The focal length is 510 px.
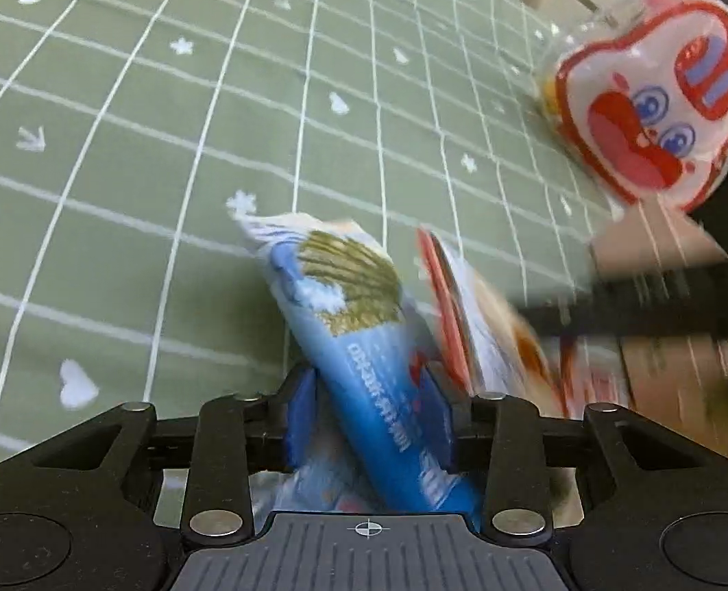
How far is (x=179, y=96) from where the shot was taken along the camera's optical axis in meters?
0.227

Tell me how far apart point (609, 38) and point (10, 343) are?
461 millimetres

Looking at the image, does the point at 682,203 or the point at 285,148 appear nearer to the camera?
the point at 285,148

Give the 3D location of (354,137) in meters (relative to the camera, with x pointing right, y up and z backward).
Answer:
(-0.006, 0.089, -0.281)

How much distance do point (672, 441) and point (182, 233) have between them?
0.594ft

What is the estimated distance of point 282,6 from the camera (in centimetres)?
31.2

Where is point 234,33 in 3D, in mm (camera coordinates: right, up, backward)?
(-79, 156, -273)

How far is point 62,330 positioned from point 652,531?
0.171 meters

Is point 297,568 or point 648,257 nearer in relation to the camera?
point 297,568

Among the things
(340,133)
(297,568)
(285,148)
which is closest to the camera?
(297,568)

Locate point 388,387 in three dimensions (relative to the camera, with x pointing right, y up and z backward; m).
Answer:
(0.007, -0.027, -0.151)

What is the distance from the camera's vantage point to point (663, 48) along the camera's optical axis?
0.339 m

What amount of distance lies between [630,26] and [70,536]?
475 mm

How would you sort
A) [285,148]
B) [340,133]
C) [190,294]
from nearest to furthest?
[190,294] → [285,148] → [340,133]

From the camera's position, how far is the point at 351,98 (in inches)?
11.76

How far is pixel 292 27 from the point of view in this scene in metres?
0.306

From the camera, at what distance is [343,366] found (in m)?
0.148

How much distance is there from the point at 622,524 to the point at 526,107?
0.439 metres

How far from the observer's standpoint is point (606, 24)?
36.3 centimetres

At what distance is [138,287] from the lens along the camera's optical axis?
175 mm

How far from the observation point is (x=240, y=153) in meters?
0.231

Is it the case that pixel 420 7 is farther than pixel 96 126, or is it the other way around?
pixel 420 7

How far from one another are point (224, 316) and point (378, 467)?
84 mm
